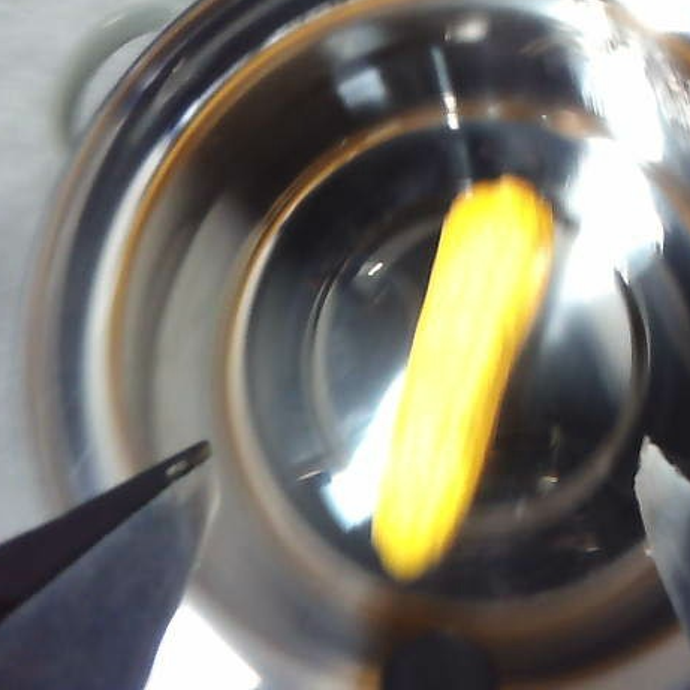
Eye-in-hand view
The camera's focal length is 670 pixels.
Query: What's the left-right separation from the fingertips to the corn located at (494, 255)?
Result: right by 22 mm
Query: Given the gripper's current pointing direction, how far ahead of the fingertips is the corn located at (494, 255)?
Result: 102 mm
